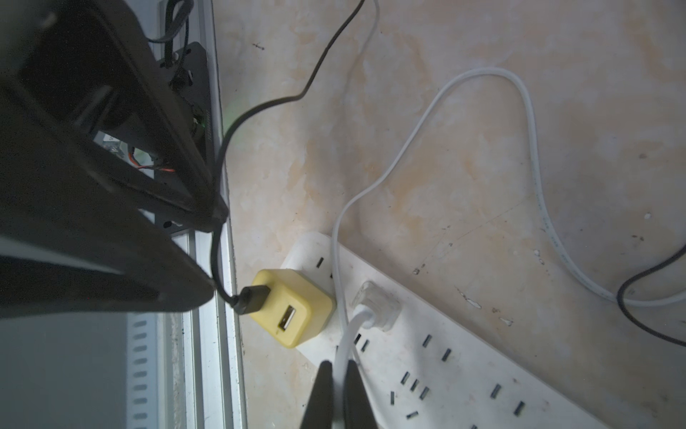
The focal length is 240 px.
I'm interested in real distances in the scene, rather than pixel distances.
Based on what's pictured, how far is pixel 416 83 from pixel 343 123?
6.7 centimetres

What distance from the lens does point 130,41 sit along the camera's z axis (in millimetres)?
72

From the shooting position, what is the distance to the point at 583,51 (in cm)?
16.9

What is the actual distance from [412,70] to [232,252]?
218 millimetres

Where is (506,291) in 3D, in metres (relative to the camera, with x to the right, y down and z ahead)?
(0.112, 0.041, 0.160)

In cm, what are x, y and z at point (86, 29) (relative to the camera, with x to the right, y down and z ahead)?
(-7.1, -5.1, 6.8)

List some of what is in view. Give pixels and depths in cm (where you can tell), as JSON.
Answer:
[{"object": "yellow USB adapter", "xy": [292, 307], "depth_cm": 13.2}, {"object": "white cord", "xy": [347, 334]}, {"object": "white plug", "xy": [377, 304], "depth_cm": 14.9}]

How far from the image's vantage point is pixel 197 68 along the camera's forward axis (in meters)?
0.257

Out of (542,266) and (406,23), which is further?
(406,23)

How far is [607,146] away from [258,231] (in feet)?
0.862

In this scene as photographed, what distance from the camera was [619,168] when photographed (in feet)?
0.504

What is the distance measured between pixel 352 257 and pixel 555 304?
0.131 meters

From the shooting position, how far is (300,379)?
0.624 feet

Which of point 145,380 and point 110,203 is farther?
point 145,380

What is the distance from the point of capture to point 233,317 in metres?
0.214

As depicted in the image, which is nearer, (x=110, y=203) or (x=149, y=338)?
(x=110, y=203)

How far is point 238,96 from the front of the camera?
250mm

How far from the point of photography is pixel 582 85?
16.6 cm
